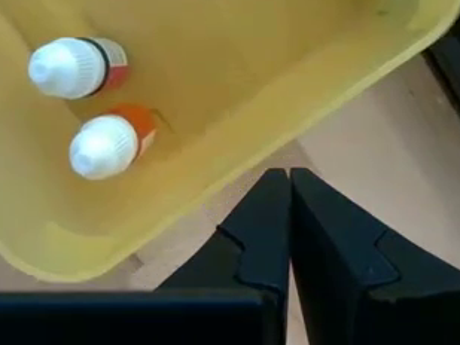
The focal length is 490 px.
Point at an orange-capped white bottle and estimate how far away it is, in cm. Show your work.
Pixel: (112, 142)
Edge pixels: (98, 116), (126, 168)
Span in pixels = √((126 − 98)² + (168 − 116)²) = 59 px
Real span ≈ 1.8 cm
Depth = focal length × real span / span in pixels = 490 × 1.8 / 59 = 14.9 cm
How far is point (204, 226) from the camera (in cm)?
18.4
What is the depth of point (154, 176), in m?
0.174
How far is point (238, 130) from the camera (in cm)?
16.6
